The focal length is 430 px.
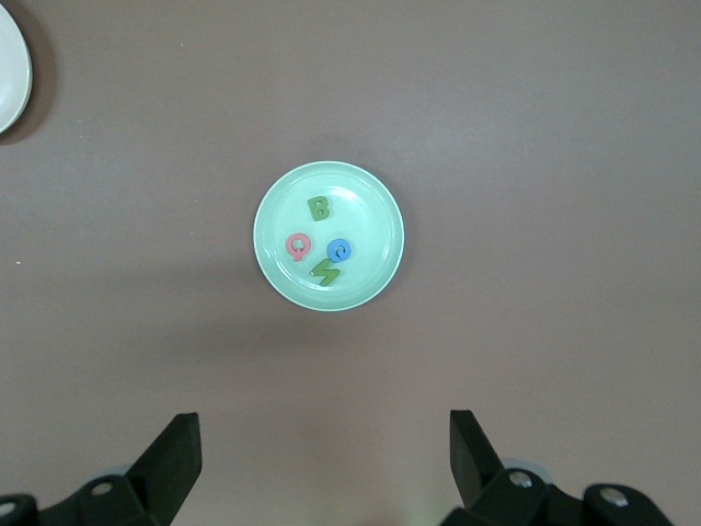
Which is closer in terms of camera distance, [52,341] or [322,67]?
[322,67]

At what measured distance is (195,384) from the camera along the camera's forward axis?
0.62 meters

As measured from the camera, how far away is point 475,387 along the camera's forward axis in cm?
61.4

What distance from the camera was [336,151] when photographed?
566 mm

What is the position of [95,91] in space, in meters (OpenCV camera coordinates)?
(-0.342, -0.231, 0.558)

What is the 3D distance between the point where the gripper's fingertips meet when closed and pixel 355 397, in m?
0.47

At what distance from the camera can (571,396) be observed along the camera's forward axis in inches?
24.15

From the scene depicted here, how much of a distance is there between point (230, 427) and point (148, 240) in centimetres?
29.9

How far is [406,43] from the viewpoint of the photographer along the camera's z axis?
1.778 feet

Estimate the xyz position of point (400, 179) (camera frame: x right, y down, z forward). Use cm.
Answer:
(6.3, -11.5, 57.0)

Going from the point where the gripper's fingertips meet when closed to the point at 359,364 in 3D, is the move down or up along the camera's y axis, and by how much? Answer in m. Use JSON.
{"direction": "down", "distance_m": 0.084}

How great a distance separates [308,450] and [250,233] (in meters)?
0.33

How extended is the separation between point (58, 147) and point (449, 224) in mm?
542

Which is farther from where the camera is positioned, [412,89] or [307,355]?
[307,355]

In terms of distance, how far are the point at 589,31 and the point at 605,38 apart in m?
0.02

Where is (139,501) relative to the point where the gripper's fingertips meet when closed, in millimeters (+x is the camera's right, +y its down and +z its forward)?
(-45, 2, -55)

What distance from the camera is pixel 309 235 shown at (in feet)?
1.90

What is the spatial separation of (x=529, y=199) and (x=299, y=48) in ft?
1.19

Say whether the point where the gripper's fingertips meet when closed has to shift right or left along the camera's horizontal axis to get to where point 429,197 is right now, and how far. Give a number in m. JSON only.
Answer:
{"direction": "right", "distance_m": 0.115}

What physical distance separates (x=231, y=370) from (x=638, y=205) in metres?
0.61

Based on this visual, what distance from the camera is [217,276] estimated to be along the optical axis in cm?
59.5

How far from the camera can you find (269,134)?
22.19 inches

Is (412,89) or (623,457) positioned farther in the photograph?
(623,457)

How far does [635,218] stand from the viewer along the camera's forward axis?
57.1 centimetres

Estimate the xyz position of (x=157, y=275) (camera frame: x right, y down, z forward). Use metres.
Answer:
(-0.277, 0.015, 0.596)
